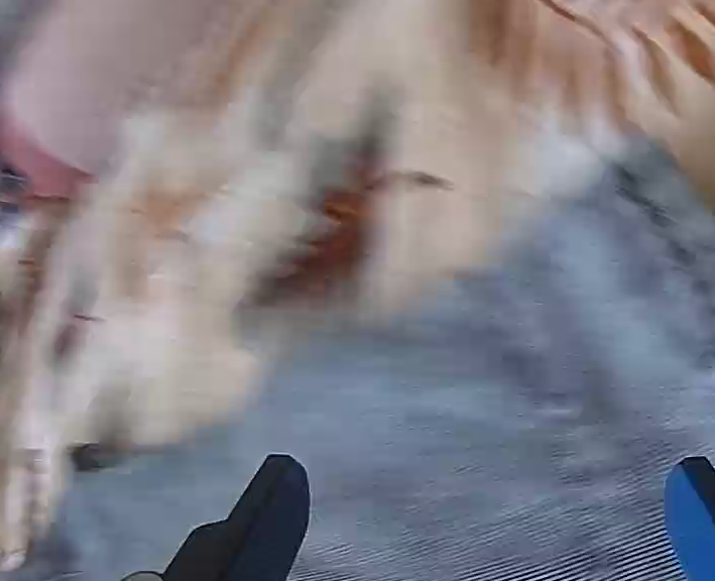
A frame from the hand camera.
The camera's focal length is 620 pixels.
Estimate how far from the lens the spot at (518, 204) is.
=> approx. 218 mm
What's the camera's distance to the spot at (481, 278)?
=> approx. 218 mm
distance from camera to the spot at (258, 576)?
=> approx. 91 mm
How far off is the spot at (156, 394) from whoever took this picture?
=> approx. 386 mm
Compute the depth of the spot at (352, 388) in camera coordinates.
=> approx. 246 mm
